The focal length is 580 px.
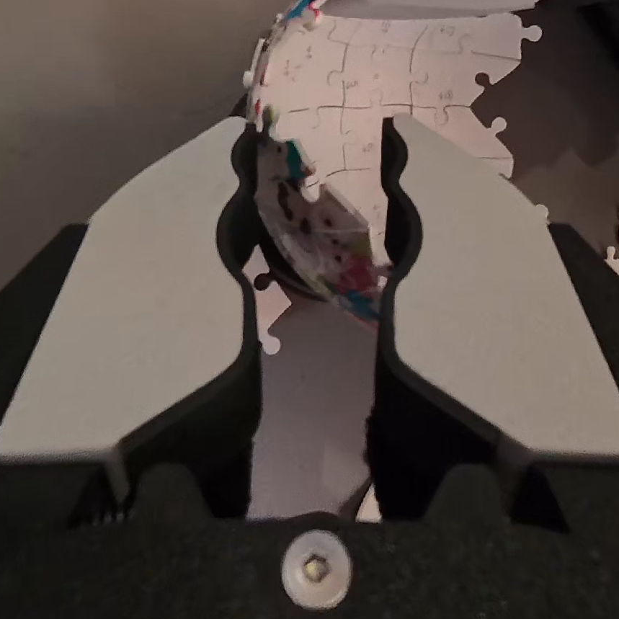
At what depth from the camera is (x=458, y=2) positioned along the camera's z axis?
124 millimetres

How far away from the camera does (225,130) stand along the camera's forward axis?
0.11m

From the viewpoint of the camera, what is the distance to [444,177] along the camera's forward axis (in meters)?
0.10

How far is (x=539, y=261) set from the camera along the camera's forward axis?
8.6 centimetres

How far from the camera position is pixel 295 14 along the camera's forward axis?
0.438 feet

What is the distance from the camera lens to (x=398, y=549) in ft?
0.19

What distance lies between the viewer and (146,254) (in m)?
0.09

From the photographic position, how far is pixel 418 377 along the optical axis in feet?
0.24

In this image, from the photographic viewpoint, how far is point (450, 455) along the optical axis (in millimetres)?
74
